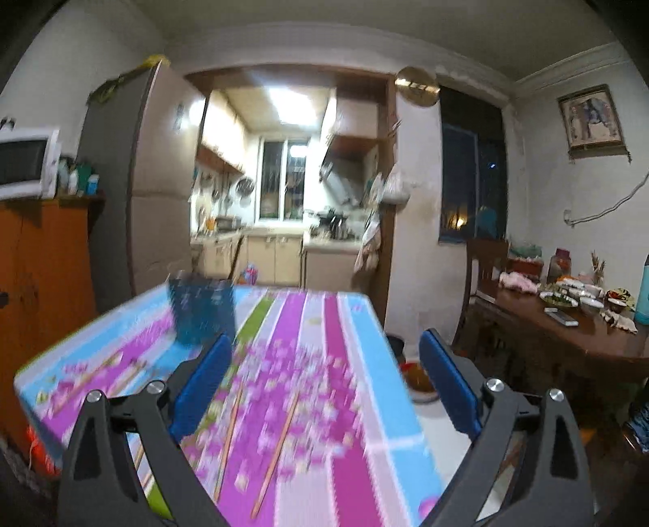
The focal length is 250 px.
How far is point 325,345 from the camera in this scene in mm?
521

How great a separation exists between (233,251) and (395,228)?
5.829 feet

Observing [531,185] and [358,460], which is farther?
[531,185]

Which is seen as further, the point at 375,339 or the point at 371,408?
the point at 375,339

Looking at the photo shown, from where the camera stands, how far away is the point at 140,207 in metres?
0.877

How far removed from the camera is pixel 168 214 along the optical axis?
1118 millimetres

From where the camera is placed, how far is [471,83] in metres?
1.412

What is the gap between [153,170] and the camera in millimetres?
922

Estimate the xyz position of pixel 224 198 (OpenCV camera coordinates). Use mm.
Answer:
(-1543, -1054, 3432)

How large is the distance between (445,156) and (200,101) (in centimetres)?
176.7

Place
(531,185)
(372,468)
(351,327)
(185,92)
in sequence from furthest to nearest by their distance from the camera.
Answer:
1. (531,185)
2. (185,92)
3. (351,327)
4. (372,468)

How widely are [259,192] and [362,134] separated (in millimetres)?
2311

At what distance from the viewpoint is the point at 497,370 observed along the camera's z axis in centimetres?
136.6

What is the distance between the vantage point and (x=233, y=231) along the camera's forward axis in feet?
9.937

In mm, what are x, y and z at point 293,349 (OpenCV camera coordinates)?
(-69, 169, 495)

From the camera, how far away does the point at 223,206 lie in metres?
3.437

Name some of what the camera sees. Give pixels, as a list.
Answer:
- dark wooden side table (576, 337)

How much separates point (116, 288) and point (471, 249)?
2.280 metres
